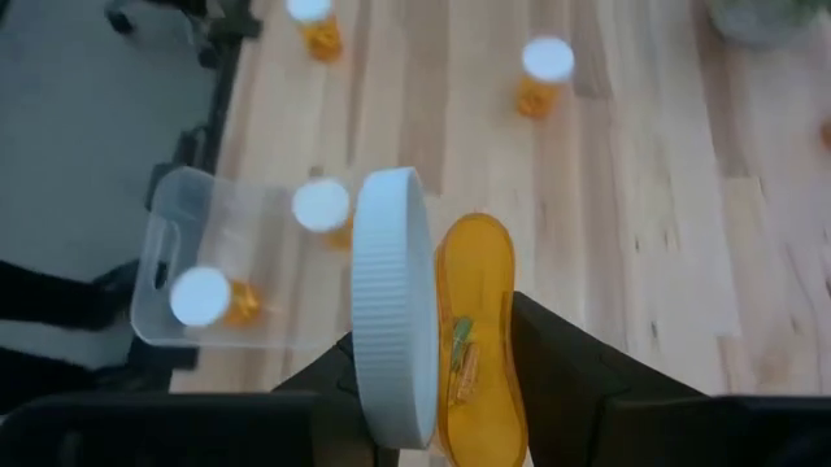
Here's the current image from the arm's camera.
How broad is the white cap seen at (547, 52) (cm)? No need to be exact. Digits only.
4
